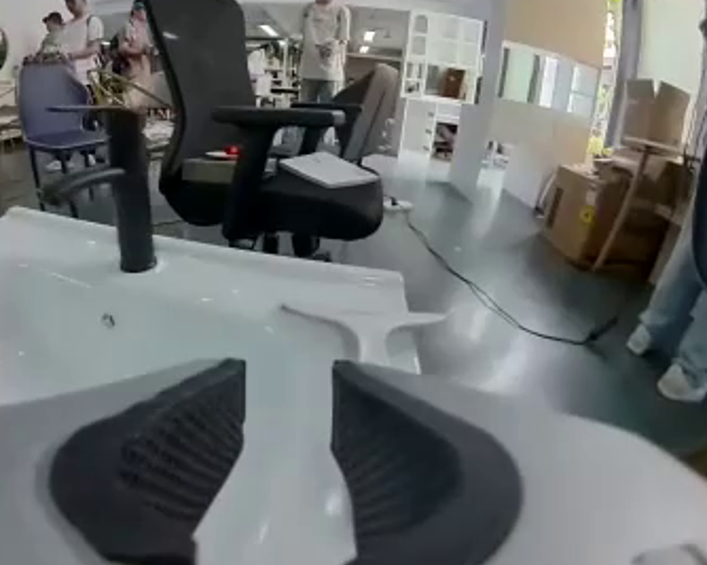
the point at (229, 271) or the point at (388, 37) nearer to camera -> point at (229, 271)
how far away is the point at (456, 157) from the camera in this shot
I need it in m. -> 2.92
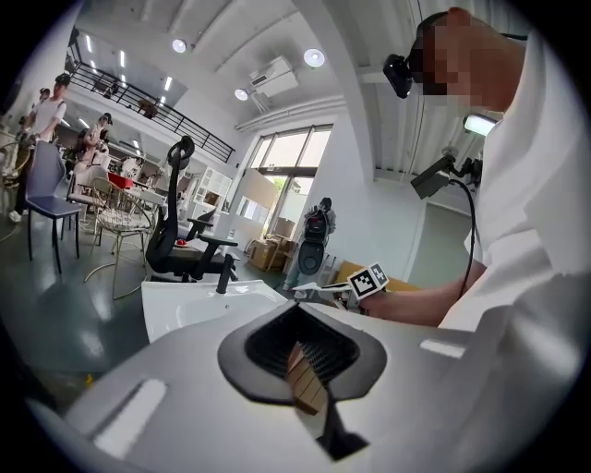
the point at (263, 290) or the point at (360, 258) nearer to camera -> point at (263, 290)
how far away is the point at (350, 233) from the camera in this shot
I need it in m. -> 2.65
